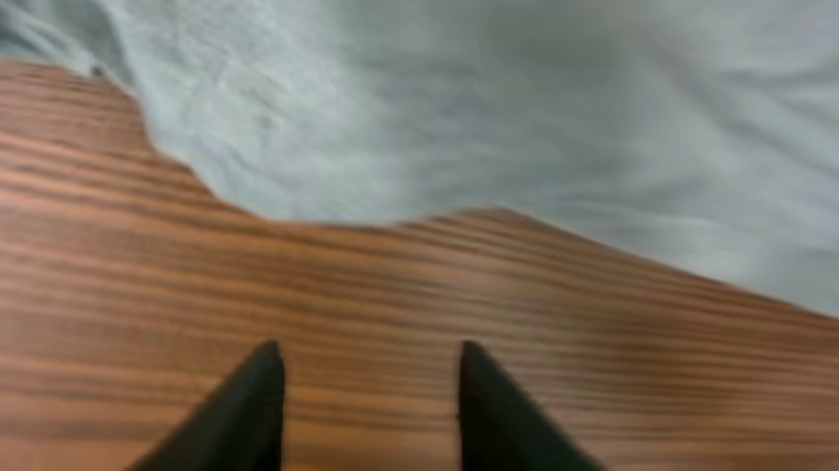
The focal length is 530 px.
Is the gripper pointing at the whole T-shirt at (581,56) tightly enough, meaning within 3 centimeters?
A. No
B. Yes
A
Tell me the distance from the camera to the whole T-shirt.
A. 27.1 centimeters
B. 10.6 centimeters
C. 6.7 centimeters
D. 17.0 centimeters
D
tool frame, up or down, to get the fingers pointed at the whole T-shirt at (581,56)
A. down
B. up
B
